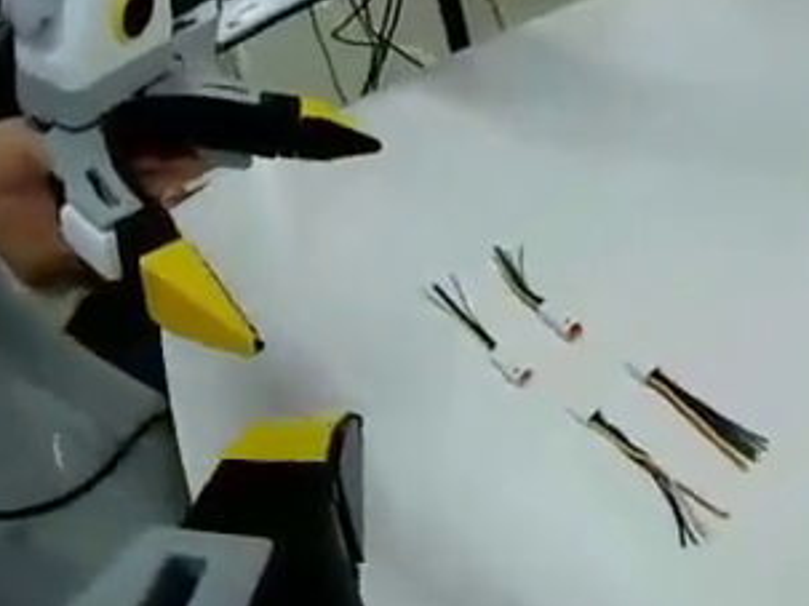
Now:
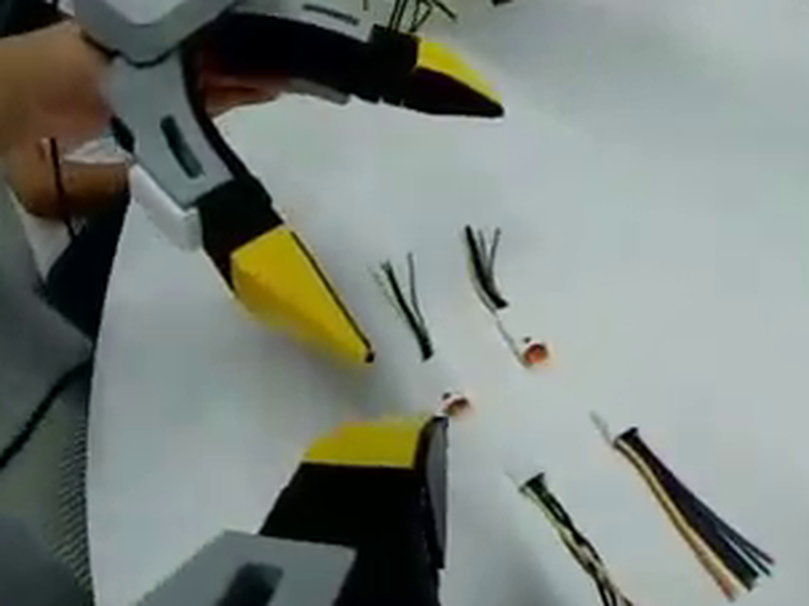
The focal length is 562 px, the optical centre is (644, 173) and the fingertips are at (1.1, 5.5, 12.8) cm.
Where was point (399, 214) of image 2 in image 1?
[432, 244]
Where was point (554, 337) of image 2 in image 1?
[583, 316]
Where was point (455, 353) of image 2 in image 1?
[512, 340]
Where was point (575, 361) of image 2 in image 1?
[605, 329]
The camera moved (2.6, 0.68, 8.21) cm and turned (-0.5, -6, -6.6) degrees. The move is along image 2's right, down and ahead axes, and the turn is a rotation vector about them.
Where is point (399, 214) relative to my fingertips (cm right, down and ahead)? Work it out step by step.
In image 1: (432, 244)
Lens distortion: large, but it has little effect on this depth
Corrected for the turn = (432, 244) rotated by (0.5, 6, 6.6) degrees = (491, 216)
Parallax in x = 491 - 399 = 92 px
Pixels from centre = 491 - 644 = -153 px
Depth = (focal length * move right - pixels from centre * move ahead) / parallax = (562 * 2.6 - (-153) * 8.21) / 92 = (1461.2 - (-1256.13)) / 92 = 2717.33 / 92 = 29.5 cm
Right of the camera ≈ -13.9 cm
Down from the camera ≈ 2.4 cm
Offset = (right, down, depth) - fingertips = (-13.9, 2.4, 29.5) - (1.1, 5.5, 12.8) = (-15.0, -3.1, 16.7) cm
Between the fingers? no
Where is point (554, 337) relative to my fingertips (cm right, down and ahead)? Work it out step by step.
In image 1: (583, 316)
Lens distortion: small
Corrected for the turn = (583, 316) rotated by (0.5, 6, 6.6) degrees = (626, 305)
Parallax in x = 626 - 554 = 72 px
Pixels from centre = 626 - 644 = -18 px
Depth = (focal length * move right - pixels from centre * move ahead) / parallax = (562 * 2.6 - (-18) * 8.21) / 72 = (1461.2 - (-147.78)) / 72 = 1608.98 / 72 = 22.3 cm
Right of the camera ≈ -3.8 cm
Down from the camera ≈ 6.8 cm
Offset = (right, down, depth) - fingertips = (-3.8, 6.8, 22.3) - (1.1, 5.5, 12.8) = (-4.9, 1.3, 9.5) cm
Between the fingers? no
